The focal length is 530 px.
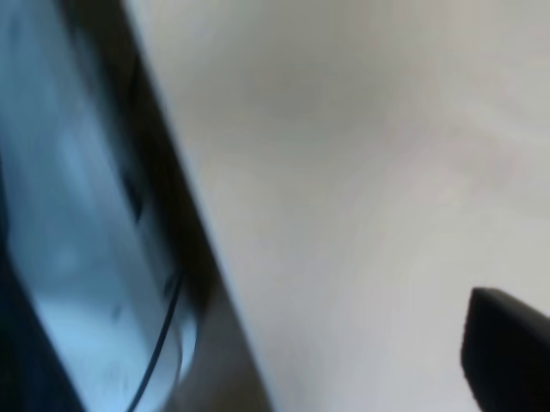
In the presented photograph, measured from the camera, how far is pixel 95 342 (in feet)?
1.690

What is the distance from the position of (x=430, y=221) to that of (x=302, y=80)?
0.128 m

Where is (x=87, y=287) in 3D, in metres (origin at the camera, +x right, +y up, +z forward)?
(-0.185, -0.068, 0.509)

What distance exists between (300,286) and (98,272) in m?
0.255

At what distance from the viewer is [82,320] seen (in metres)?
0.509

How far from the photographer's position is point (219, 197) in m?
0.346

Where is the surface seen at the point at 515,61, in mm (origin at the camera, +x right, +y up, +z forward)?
(161, 107, 366)

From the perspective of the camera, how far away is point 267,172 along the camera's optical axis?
350 millimetres

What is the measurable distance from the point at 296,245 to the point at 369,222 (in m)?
0.051

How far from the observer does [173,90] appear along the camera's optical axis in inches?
13.79

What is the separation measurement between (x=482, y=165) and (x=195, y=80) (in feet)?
0.660

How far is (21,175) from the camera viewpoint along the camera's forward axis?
48.1cm

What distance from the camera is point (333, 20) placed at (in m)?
0.360

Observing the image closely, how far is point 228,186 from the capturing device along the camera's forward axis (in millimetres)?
347

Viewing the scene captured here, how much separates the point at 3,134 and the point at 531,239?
0.437 meters

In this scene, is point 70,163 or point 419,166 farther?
point 70,163

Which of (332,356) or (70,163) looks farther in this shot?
(70,163)

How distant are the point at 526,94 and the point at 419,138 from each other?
81 millimetres

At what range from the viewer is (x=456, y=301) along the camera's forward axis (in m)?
0.349

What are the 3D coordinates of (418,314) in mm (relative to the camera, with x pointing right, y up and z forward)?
(90, -64, 346)
